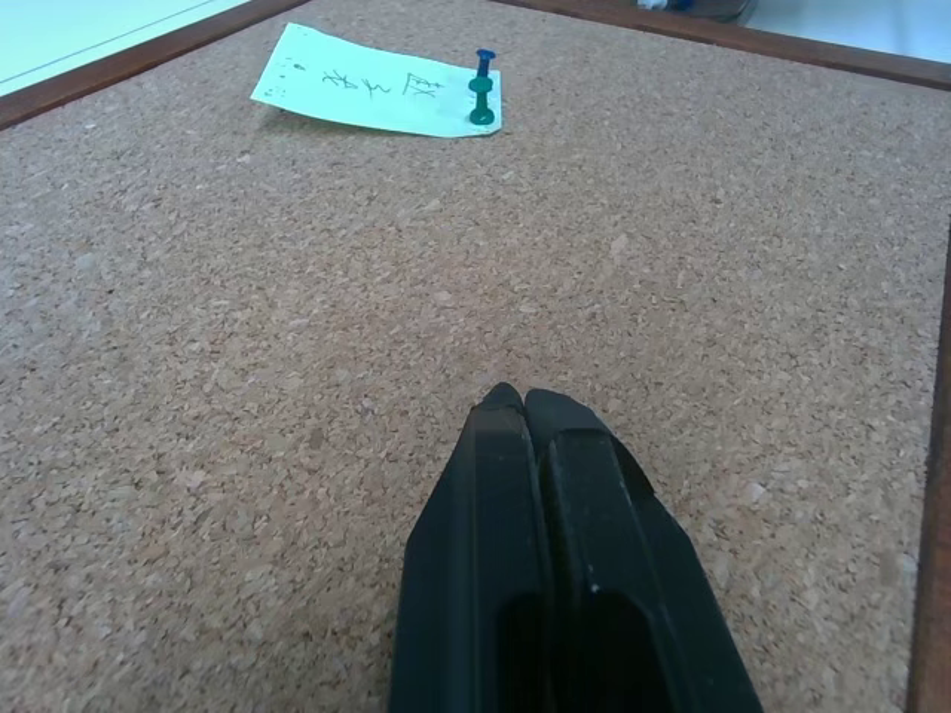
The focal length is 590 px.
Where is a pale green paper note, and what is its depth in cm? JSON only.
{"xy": [378, 101], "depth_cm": 19.3}
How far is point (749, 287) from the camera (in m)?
0.135
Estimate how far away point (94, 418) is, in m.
0.110
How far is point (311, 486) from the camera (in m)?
0.101
